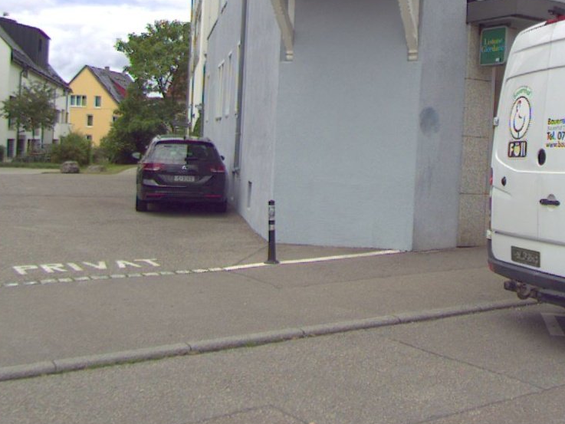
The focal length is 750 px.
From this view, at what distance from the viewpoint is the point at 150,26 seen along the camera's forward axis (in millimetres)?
55449

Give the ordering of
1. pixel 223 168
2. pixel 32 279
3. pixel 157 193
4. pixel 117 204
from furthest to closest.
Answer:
pixel 223 168 → pixel 117 204 → pixel 157 193 → pixel 32 279

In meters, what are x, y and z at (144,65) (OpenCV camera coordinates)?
(-9.48, -9.72, 51.78)

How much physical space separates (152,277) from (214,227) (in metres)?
4.33

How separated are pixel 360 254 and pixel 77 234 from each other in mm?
4201

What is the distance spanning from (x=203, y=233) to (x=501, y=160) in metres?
5.94

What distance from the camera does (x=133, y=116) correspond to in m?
52.4

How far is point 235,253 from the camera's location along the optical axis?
381 inches

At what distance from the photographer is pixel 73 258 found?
908 centimetres

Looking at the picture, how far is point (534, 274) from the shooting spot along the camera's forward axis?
614 centimetres

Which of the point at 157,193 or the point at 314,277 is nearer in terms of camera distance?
the point at 314,277

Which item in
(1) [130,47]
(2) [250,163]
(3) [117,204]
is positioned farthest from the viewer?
(1) [130,47]

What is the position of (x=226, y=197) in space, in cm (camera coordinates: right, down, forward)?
(-124, -32, 1702)

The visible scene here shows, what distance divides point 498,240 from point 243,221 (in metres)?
6.93

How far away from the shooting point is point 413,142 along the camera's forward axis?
1025 centimetres

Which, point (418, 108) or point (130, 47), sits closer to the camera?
point (418, 108)

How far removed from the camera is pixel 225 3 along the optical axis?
64.4 ft

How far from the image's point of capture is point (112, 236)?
11066 millimetres

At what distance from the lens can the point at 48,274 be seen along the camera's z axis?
8.24 meters

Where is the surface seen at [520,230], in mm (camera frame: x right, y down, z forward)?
(2016, 146, 6357)

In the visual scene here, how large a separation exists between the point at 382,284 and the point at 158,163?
738 centimetres

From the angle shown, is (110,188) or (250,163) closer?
(250,163)

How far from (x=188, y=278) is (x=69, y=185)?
444 inches
